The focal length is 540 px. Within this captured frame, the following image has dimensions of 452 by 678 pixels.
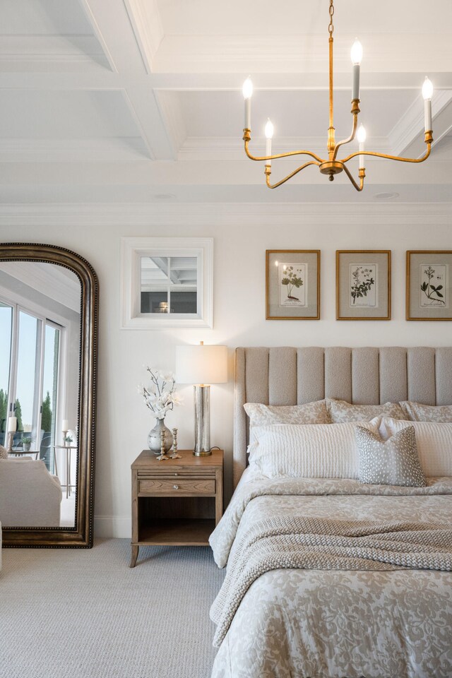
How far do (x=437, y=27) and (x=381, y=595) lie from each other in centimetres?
235

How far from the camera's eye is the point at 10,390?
13.1 ft

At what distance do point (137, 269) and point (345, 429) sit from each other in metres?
1.97

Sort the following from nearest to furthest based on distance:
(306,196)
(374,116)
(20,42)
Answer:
1. (20,42)
2. (374,116)
3. (306,196)

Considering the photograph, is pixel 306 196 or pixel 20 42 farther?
pixel 306 196

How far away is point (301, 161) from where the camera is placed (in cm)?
364

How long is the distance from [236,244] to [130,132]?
1.15 meters

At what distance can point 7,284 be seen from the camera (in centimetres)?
404

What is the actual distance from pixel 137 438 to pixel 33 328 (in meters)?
1.13

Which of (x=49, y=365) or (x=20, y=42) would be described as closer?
(x=20, y=42)

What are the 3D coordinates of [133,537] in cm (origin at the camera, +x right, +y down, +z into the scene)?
(-60, 129, 351)

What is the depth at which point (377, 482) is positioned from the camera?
3037 millimetres

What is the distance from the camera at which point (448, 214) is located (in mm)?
4051

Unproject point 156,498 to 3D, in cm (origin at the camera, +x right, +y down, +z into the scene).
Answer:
(-51, 118, 398)

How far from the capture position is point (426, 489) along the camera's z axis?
2.96 meters

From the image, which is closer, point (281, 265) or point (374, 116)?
point (374, 116)

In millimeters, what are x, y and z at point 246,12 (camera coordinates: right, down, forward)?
(85, -1374, 2264)

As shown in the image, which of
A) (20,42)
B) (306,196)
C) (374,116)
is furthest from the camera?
(306,196)

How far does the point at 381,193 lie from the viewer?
3.76 meters

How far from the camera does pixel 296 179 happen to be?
3.58 meters

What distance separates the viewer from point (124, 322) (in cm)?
409

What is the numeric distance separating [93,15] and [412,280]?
2891 millimetres

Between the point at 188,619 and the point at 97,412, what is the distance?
5.73ft
